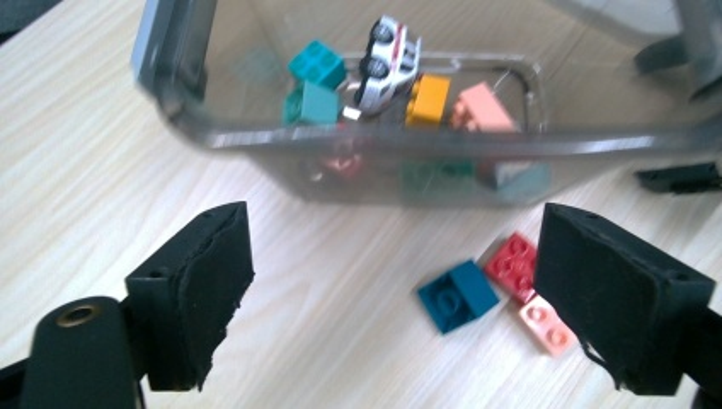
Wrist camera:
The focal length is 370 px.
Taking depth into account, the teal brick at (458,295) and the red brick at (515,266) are 1.6 inches apart.
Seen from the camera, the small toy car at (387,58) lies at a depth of 9.7 inches.
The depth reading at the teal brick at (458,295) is 8.7 inches.
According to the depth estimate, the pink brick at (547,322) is 8.5 inches from the camera.
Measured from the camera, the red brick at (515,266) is 8.9 inches away.
